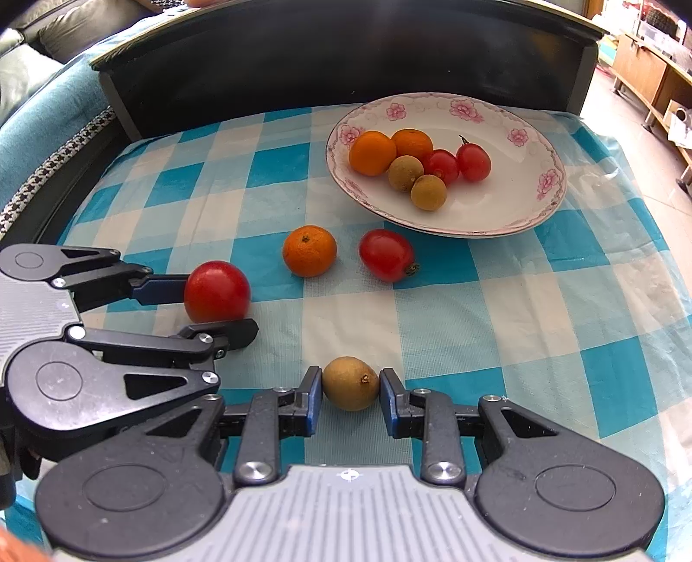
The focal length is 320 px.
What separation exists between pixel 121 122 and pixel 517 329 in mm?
576

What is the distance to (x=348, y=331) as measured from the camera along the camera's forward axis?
0.618 feet

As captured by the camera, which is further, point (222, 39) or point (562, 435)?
point (222, 39)

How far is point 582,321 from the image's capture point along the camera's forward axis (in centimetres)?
16.9

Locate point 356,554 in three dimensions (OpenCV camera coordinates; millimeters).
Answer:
(1, 38, 37)

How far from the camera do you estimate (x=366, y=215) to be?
0.230 metres

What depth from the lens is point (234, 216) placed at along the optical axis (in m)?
0.243

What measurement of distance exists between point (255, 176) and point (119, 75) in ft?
1.063

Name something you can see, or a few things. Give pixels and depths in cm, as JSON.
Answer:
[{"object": "flowered white plate", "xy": [519, 195], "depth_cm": 21.1}, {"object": "small brown longan", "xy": [350, 383], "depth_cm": 13.3}, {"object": "red fruit", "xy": [217, 291], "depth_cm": 16.7}, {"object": "red tomato", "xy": [386, 255], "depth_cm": 18.4}, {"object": "dark raised board", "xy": [346, 56], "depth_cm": 26.4}]

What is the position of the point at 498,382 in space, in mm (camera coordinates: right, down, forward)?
(83, 46, 162)

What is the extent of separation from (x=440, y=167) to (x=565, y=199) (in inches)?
4.56

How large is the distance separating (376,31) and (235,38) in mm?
150

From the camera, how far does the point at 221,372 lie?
7.19 inches

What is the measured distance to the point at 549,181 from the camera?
0.195 m

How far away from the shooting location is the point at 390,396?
107mm

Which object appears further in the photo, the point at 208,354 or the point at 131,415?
the point at 208,354

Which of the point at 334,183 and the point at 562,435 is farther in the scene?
the point at 334,183

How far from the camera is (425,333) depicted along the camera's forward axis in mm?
182
